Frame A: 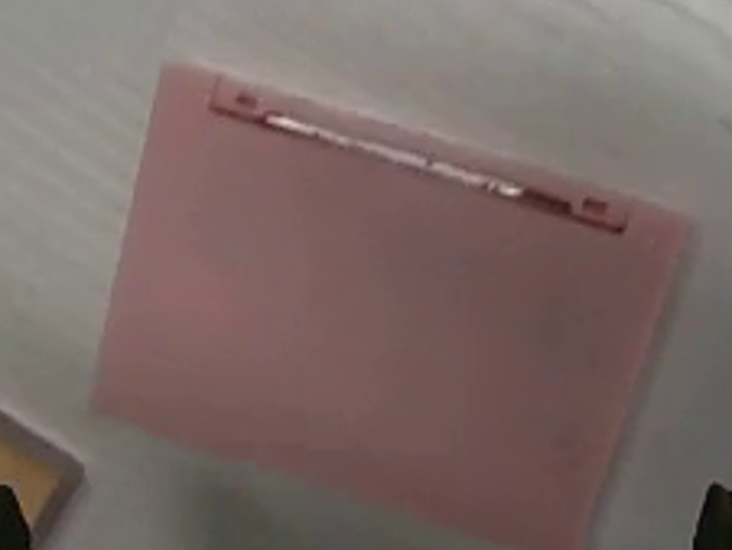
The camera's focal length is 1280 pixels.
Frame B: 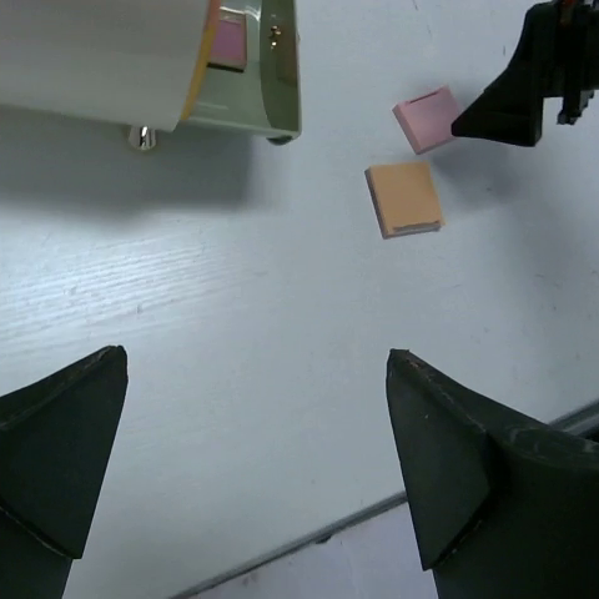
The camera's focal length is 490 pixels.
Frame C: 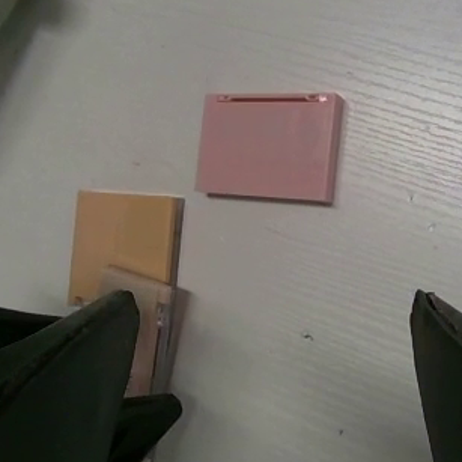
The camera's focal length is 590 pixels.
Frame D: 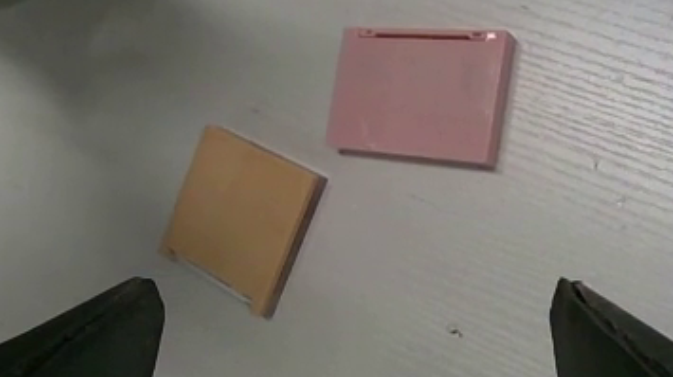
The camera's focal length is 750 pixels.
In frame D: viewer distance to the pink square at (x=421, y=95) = 29.6 centimetres
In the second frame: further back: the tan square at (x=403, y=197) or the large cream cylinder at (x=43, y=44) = The tan square
